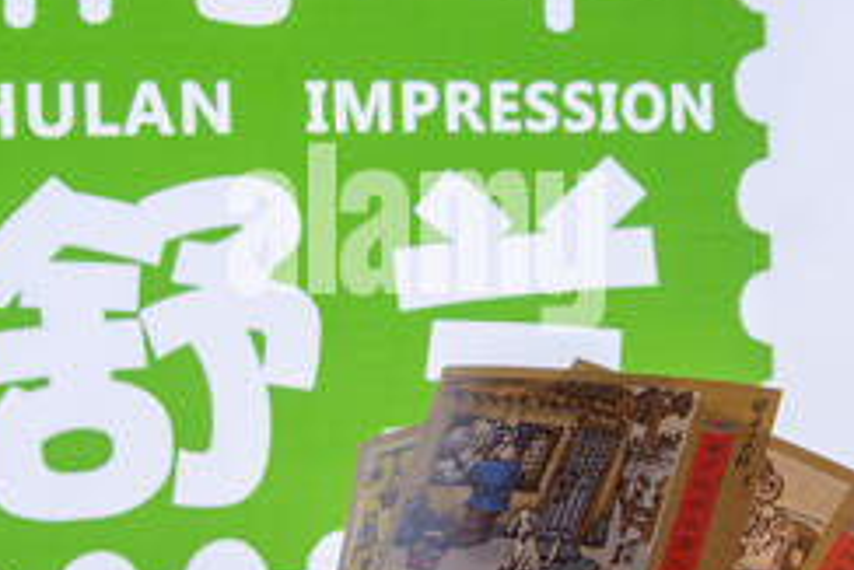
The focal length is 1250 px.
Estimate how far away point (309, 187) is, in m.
0.611
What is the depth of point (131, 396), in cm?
59.9
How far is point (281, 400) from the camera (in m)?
0.613
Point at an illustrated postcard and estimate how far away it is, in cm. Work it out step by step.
Position in the image: (544, 487)
Edges: (393, 568), (712, 382)
Size in pixels = √((712 − 393)² + (568 − 382)²) = 369 px
Real size ≈ 14.5 cm
Distance from the camera = focal length × real size / size in pixels = 1250 × 14.5 / 369 = 49.1 cm
